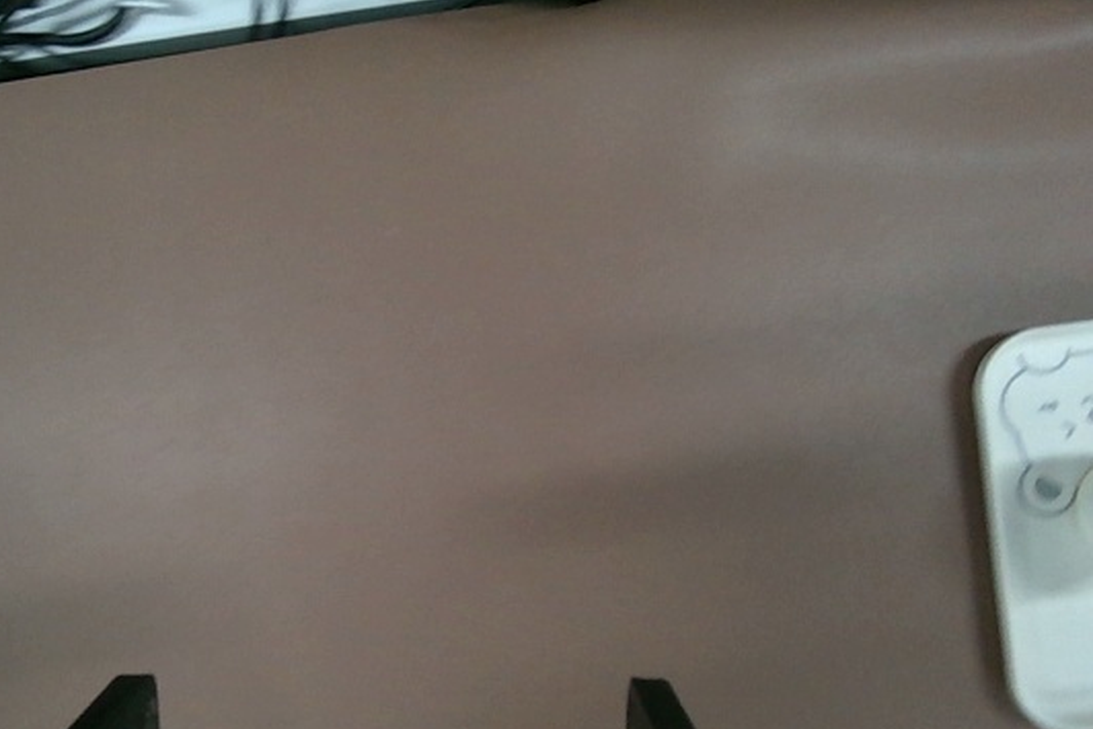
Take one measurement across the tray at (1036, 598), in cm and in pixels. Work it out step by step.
Physical span ~ 21.5 cm
Edge pixels: (1033, 329), (1033, 723)
Apparent span = 723 - 329 = 394 px
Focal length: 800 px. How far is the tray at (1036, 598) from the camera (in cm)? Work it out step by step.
Depth = focal length * physical span / apparent span = 800 * 21.5 / 394 = 43.7 cm
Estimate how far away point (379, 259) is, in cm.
43.8
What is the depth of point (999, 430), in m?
0.432
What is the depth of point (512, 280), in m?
0.437
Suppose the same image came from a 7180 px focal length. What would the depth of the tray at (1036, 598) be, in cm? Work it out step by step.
Depth = focal length * physical span / apparent span = 7180 * 21.5 / 394 = 391.8 cm
